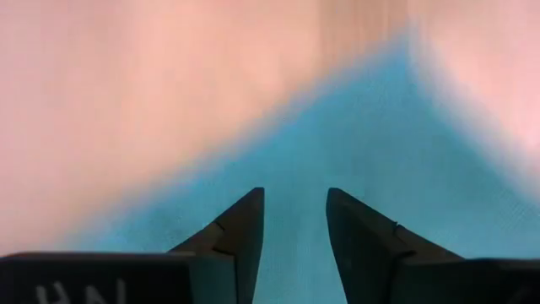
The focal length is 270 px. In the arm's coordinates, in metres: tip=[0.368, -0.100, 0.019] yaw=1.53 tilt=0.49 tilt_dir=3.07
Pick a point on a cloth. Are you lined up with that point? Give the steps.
Cloth: at (380, 144)
Where the gripper would land: (292, 200)
Gap right in the image ~ 0.044 m
Gap up in the image ~ 0.027 m
Image right, in the arm's axes = (cos(yaw), sin(yaw)) = (cos(1.53), sin(1.53)) = (0.041, 0.999)
Image up, in the arm's axes = (-sin(yaw), cos(yaw)) = (-0.999, 0.041)
Move = gap right * image right + gap up * image up = 0.044 * (0.041, 0.999) + 0.027 * (-0.999, 0.041) = (-0.025, 0.045) m
Target = tip + move = (0.368, -0.100) + (-0.025, 0.045) = (0.343, -0.055) m
Length of the move = sqrt((-0.025)**2 + 0.045**2) = 0.051 m
Lined up (within 0.02 m)? 0.051 >= 0.02, so no
